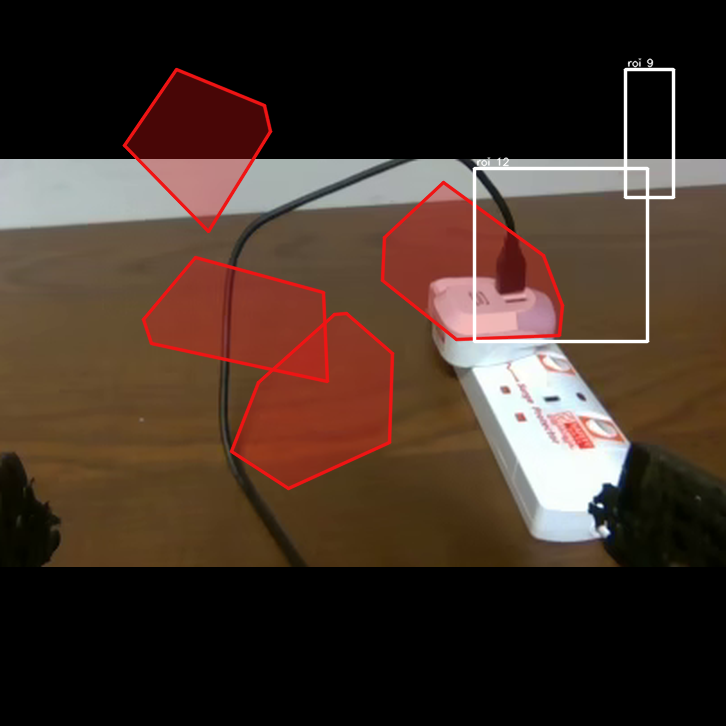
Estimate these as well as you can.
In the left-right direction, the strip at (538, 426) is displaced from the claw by 11.8 cm to the right.
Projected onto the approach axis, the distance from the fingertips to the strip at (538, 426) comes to 17.8 cm.
